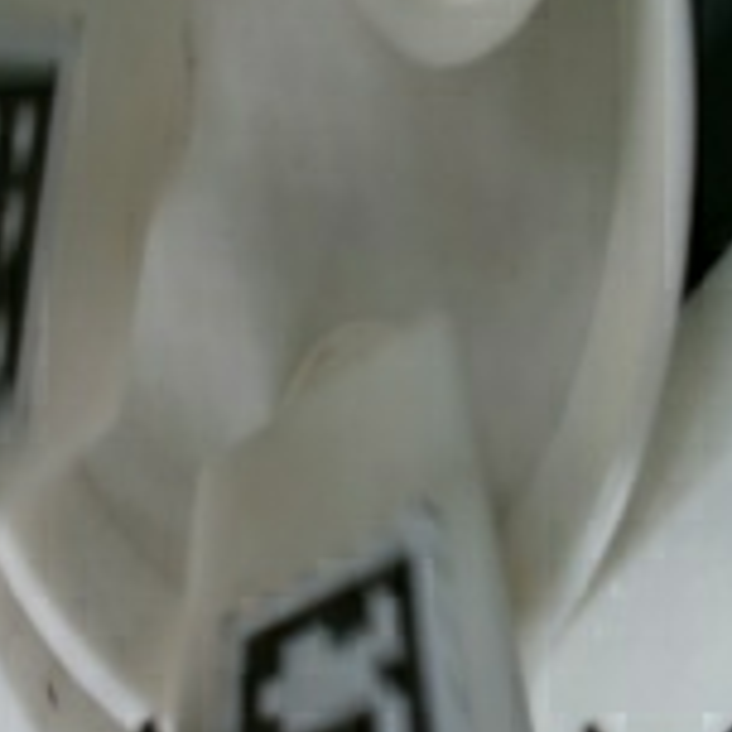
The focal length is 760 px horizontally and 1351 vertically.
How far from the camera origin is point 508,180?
0.116 metres

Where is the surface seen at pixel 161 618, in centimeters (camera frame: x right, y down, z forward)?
(-3.3, 2.3, 12.0)

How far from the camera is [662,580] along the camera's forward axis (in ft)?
0.345

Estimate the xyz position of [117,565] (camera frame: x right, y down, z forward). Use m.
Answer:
(-0.040, 0.018, 0.121)

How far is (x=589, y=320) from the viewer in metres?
0.114

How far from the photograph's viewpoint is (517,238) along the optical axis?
0.116 meters

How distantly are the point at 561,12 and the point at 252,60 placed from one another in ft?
0.147

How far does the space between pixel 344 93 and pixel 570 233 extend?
3.6 cm

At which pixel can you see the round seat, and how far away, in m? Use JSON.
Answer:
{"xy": [599, 204], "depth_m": 0.112}

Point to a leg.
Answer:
[349,589]

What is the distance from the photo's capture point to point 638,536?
4.17 inches

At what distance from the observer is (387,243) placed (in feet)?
0.390

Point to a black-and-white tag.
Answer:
(344, 695)

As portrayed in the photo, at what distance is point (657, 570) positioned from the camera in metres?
0.105

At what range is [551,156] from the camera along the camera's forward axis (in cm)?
11.3
